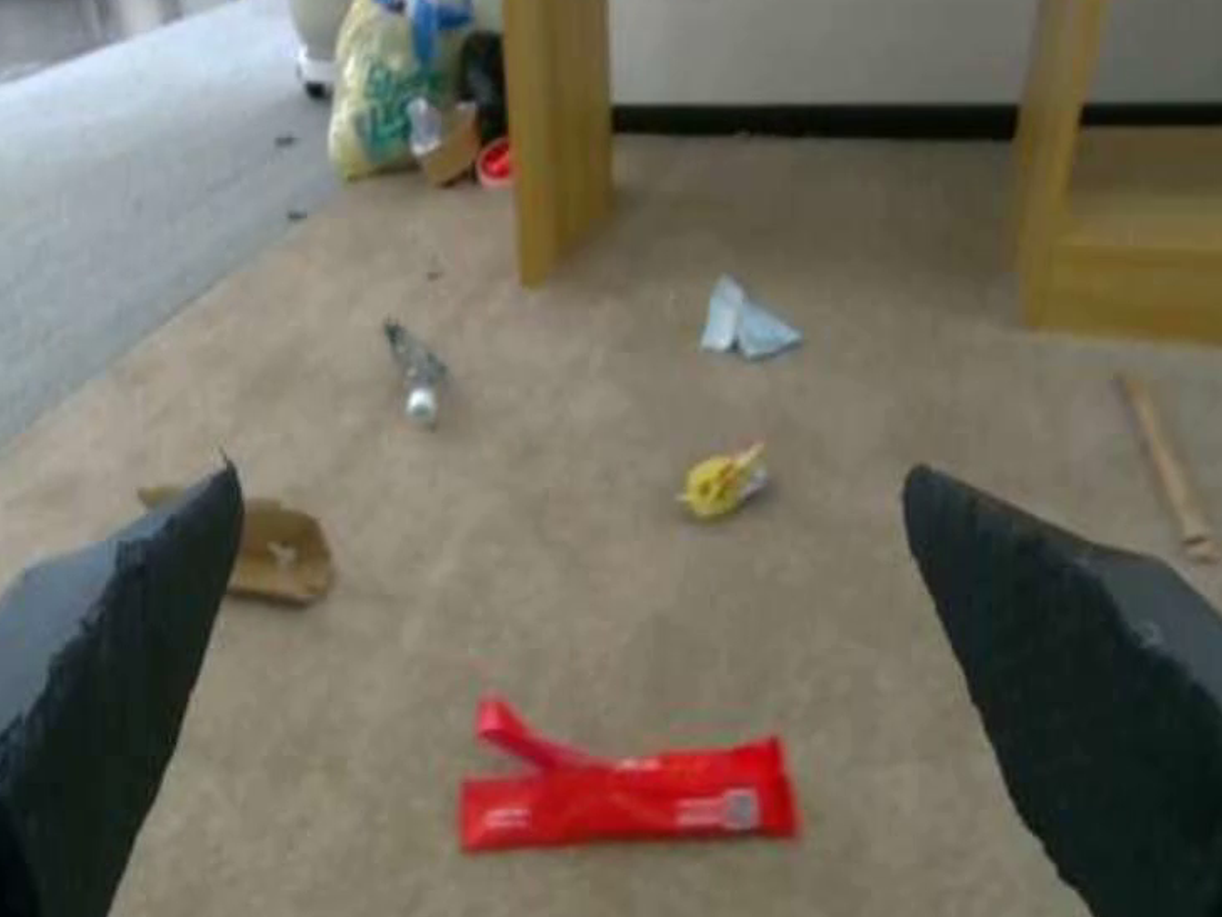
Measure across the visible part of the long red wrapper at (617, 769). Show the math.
True size: about 23.0 cm
Edges: (474, 776), (786, 761)
Size in pixels = sqrt((786 - 474)^2 + (776 - 761)^2) = 312 px
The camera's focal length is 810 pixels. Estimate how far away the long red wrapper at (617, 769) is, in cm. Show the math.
Distance = focal length * true size / size in pixels = 810 * 23.0 / 312 = 59.7 cm
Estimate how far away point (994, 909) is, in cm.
50.5
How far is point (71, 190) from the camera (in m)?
1.98
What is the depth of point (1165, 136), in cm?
111.7
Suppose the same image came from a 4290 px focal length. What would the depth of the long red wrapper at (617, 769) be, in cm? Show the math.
Distance = focal length * true size / size in pixels = 4290 * 23.0 / 312 = 316.2 cm
